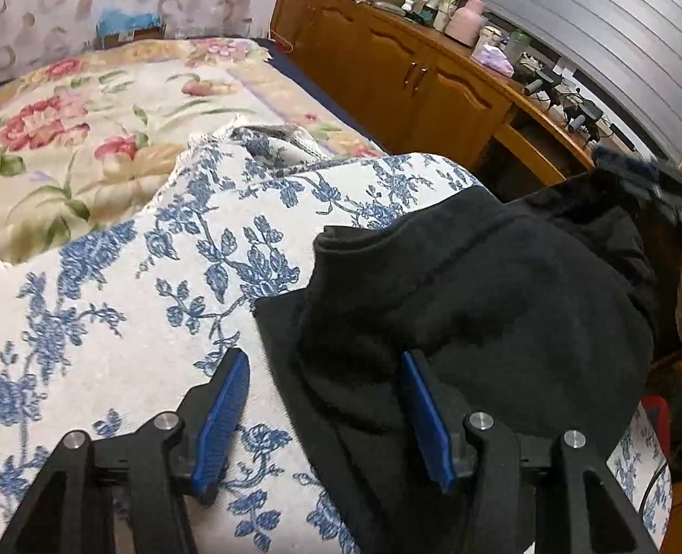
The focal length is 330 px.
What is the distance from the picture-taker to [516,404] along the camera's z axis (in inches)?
4.03

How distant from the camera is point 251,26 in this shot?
4.813 feet

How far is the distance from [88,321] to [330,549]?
0.432 feet

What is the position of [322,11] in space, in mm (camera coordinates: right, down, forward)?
(-76, -1294, 1249)

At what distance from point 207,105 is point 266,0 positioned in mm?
1370

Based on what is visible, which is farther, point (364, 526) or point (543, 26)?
point (543, 26)

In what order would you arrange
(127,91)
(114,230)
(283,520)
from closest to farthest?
(283,520) < (114,230) < (127,91)

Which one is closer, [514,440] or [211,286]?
[514,440]

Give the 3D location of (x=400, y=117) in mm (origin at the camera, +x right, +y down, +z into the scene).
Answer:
(244, -636, 1218)

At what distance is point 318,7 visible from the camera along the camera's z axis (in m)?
1.257

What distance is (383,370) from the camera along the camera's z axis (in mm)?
116

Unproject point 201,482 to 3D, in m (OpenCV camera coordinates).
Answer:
(-0.030, 0.046, 0.059)

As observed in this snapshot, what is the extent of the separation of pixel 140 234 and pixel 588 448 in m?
0.188

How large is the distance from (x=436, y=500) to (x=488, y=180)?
4.430 ft

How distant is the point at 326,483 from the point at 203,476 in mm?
60

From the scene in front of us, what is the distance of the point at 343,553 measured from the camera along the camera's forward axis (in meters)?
0.093

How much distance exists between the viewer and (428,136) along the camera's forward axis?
1156mm

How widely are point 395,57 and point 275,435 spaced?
4.515 feet

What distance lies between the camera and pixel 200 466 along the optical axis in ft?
0.201

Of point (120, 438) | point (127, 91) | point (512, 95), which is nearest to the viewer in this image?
point (120, 438)

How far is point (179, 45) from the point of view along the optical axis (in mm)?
801

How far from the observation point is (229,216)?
16.2cm

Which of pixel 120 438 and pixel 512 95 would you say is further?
pixel 512 95
